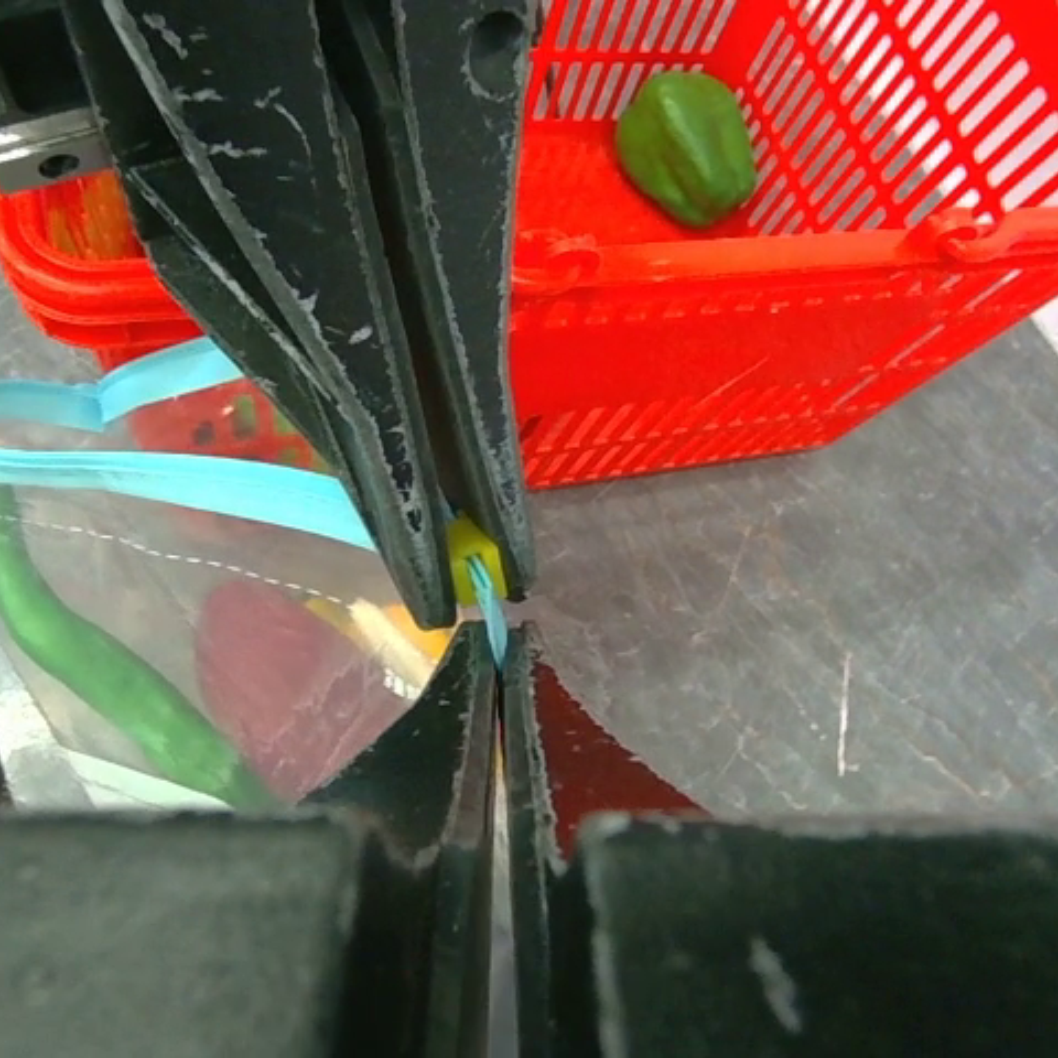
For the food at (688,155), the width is 8 centimetres.
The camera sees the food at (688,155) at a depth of 57 centimetres.
